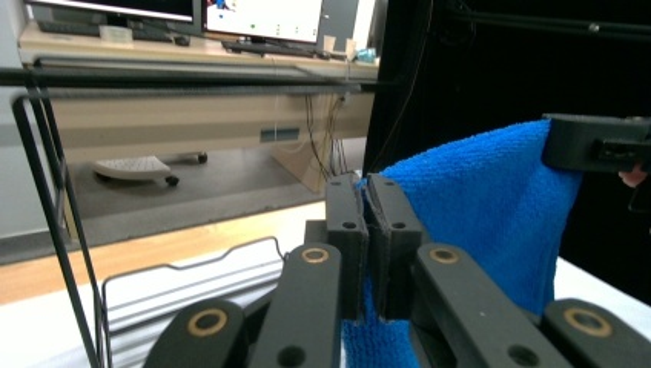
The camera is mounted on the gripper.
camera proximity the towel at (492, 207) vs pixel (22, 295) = the towel at (492, 207)
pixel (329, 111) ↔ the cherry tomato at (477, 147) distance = not in the image
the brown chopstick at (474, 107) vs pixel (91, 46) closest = not in view
